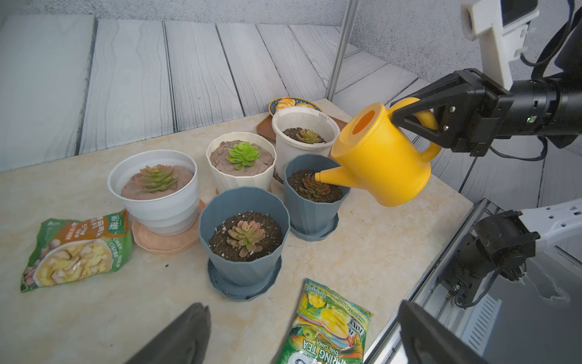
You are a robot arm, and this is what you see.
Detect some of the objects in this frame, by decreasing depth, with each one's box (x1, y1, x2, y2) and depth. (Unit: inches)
1. brown tray: [257, 115, 347, 142]; 26.8 in
2. succulent plant: [296, 129, 322, 144]; 20.0 in
3. white flower pot: [272, 106, 340, 180]; 18.4 in
4. blue plant saucer: [290, 214, 339, 242]; 18.0 in
5. succulent plant: [299, 176, 330, 201]; 16.5 in
6. succulent plant: [227, 142, 260, 170]; 15.9 in
7. blue flower pot: [283, 154, 351, 235]; 15.8 in
8. white flower pot: [206, 132, 277, 193]; 15.2 in
9. brown tray: [132, 199, 206, 254]; 15.2 in
10. blue flower pot: [198, 187, 290, 287]; 14.1 in
11. blue plant saucer: [208, 257, 282, 302]; 14.0 in
12. white flower pot: [107, 150, 199, 235]; 13.9 in
13. succulent plant: [138, 164, 178, 193]; 13.8 in
14. green snack bag: [21, 210, 132, 292]; 13.5 in
15. succulent plant: [227, 220, 265, 257]; 13.3 in
16. green snack bag: [276, 279, 373, 364]; 13.0 in

